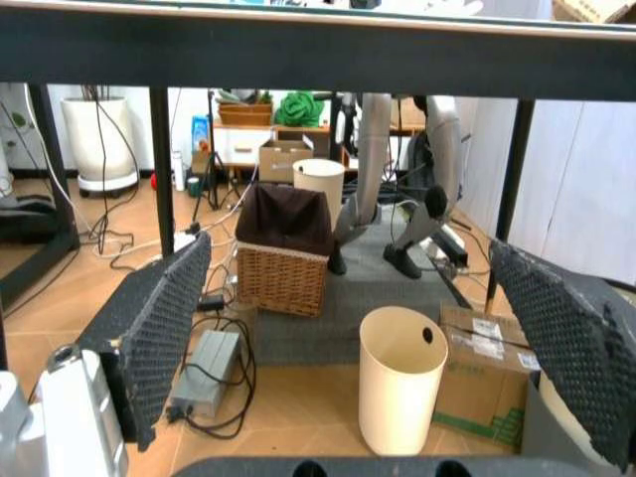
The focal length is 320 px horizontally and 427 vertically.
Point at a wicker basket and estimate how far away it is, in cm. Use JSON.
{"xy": [285, 253], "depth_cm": 105.6}
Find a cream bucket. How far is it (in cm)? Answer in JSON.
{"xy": [400, 378], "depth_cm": 74.5}
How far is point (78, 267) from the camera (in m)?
1.560
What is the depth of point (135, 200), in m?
2.278
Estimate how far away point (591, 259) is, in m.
1.389
